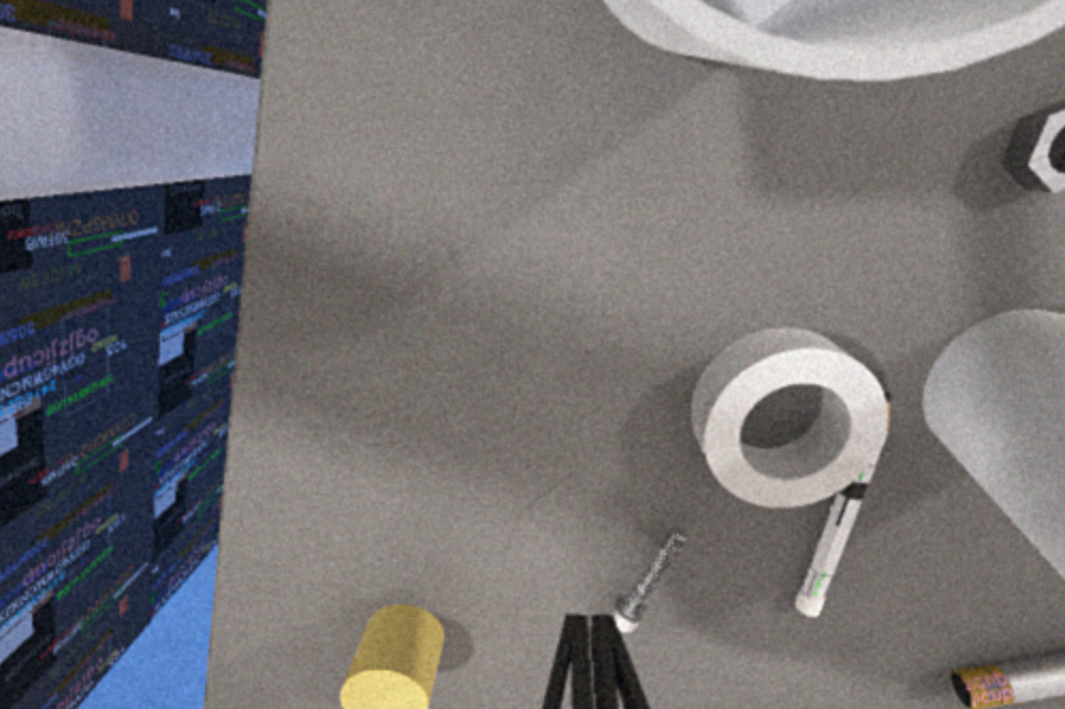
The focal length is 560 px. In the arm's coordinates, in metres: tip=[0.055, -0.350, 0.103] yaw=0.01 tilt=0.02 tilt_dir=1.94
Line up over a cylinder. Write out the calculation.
Cylinder: at (393, 669)
Where the gripper would land: (582, 503)
Error right in the image ≈ -0.062 m
Error up in the image ≈ -0.049 m
Image right, in the arm's axes = (cos(yaw), sin(yaw)) = (cos(0.01), sin(0.01)) = (1.000, 0.010)
Image up, in the arm's axes = (-sin(yaw), cos(yaw)) = (-0.010, 1.000)
Move = error right × image right + error up × image up = -0.062 × (1.000, 0.010) + (-0.049) × (-0.010, 1.000) = (-0.062, -0.050) m
Goal = tip + move = (0.055, -0.350) + (-0.062, -0.050) = (-0.007, -0.400) m
Length of the move = √((-0.062)² + (-0.050)²) = 0.080 m
Lined up before the move (within 0.02 m)? 0.080 ≥ 0.02, so no
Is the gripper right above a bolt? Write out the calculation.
Bolt: at (645, 581)
Where the gripper would land: (582, 503)
Error right in the image ≈ 0.024 m
Error up in the image ≈ -0.028 m
Image right, in the arm's axes = (cos(yaw), sin(yaw)) = (cos(0.01), sin(0.01)) = (1.000, 0.010)
Image up, in the arm's axes = (-sin(yaw), cos(yaw)) = (-0.010, 1.000)
Move = error right × image right + error up × image up = 0.024 × (1.000, 0.010) + (-0.028) × (-0.010, 1.000) = (0.024, -0.028) m
Goal = tip + move = (0.055, -0.350) + (0.024, -0.028) = (0.079, -0.378) m
Length of the move = √(0.024² + (-0.028)²) = 0.037 m
Lined up (within 0.02 m)? 0.037 ≥ 0.02, so no
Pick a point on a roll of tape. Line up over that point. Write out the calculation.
Roll of tape: at (809, 455)
Where the gripper would land: (582, 503)
Error right in the image ≈ 0.070 m
Error up in the image ≈ 0.026 m
Image right, in the arm's axes = (cos(yaw), sin(yaw)) = (cos(0.01), sin(0.01)) = (1.000, 0.010)
Image up, in the arm's axes = (-sin(yaw), cos(yaw)) = (-0.010, 1.000)
Move = error right × image right + error up × image up = 0.070 × (1.000, 0.010) + 0.026 × (-0.010, 1.000) = (0.070, 0.027) m
Goal = tip + move = (0.055, -0.350) + (0.070, 0.027) = (0.125, -0.323) m
Length of the move = √(0.070² + 0.027²) = 0.075 m
Lined up before the move (within 0.02 m)? 0.075 ≥ 0.02, so no
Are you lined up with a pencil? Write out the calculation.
Pencil: at (835, 537)
Where the gripper would land: (582, 503)
Error right in the image ≈ 0.087 m
Error up in the image ≈ -0.007 m
Image right, in the arm's axes = (cos(yaw), sin(yaw)) = (cos(0.01), sin(0.01)) = (1.000, 0.010)
Image up, in the arm's axes = (-sin(yaw), cos(yaw)) = (-0.010, 1.000)
Move = error right × image right + error up × image up = 0.087 × (1.000, 0.010) + (-0.007) × (-0.010, 1.000) = (0.087, -0.006) m
Goal = tip + move = (0.055, -0.350) + (0.087, -0.006) = (0.142, -0.356) m
Length of the move = √(0.087² + (-0.006)²) = 0.087 m
Lined up (within 0.02 m)? 0.087 ≥ 0.02, so no
